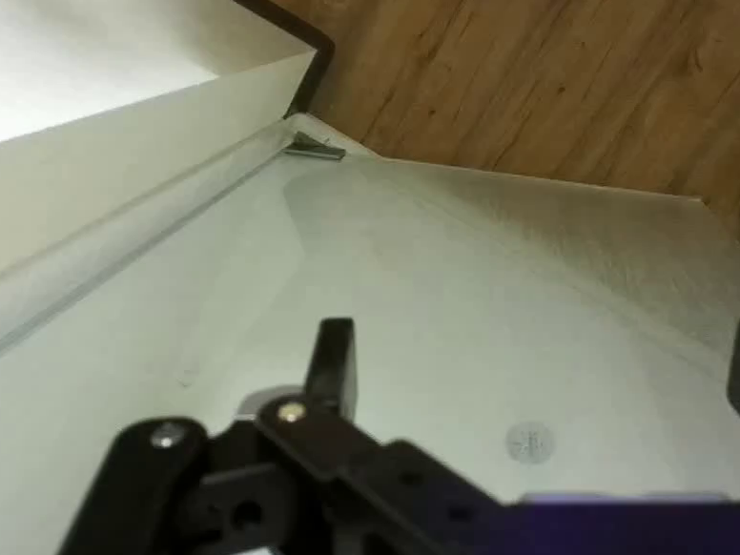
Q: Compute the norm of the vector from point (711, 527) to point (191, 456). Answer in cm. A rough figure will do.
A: ~7 centimetres
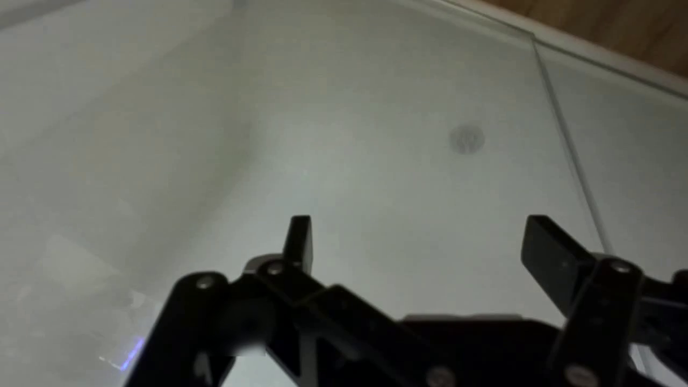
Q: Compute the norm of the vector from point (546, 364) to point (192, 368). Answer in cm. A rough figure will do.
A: ~7 centimetres
